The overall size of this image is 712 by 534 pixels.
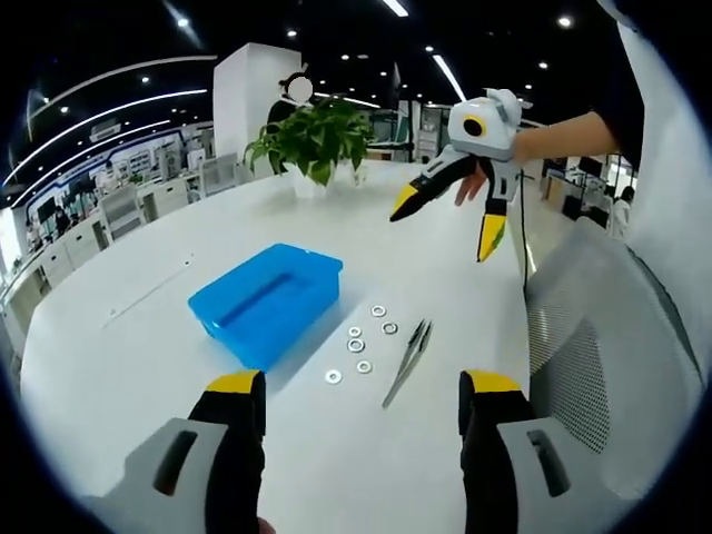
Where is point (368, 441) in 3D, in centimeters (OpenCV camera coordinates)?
(0.7, 14.2, 15.3)

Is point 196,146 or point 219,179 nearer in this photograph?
point 219,179

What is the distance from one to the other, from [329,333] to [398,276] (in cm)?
15.0

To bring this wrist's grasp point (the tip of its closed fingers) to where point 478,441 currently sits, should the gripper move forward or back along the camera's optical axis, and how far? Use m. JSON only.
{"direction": "back", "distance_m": 0.059}

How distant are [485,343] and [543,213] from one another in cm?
517.7

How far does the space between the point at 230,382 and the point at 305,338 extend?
0.561ft

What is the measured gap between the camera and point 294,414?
172 mm

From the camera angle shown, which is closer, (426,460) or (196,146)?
(426,460)

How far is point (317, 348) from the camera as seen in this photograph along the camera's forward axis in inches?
9.46

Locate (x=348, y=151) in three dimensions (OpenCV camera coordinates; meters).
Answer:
(-0.034, -0.330, 0.612)

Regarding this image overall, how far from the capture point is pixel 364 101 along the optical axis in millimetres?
4652

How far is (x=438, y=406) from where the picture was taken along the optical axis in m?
0.178

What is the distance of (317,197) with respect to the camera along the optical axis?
73.3 centimetres

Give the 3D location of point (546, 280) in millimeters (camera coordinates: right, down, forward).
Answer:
(301, 22, 291)

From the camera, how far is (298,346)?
24.1cm

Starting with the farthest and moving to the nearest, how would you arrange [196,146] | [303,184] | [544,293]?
1. [196,146]
2. [303,184]
3. [544,293]

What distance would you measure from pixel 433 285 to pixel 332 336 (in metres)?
0.171

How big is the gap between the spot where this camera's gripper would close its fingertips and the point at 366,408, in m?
0.093

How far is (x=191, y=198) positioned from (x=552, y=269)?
3.073 meters

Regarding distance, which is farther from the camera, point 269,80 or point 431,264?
point 269,80

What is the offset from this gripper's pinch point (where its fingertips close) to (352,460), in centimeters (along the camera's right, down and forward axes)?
(-1.0, 9.3, 2.3)

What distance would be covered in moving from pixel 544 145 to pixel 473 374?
0.318 meters

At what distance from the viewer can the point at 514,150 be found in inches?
7.96

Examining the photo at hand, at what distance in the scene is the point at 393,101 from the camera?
1.661 meters

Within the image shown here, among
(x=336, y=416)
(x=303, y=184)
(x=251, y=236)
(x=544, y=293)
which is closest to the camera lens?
(x=336, y=416)

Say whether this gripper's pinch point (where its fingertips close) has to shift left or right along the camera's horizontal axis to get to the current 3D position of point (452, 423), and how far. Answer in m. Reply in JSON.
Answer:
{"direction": "right", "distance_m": 0.077}

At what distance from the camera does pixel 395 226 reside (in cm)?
52.8
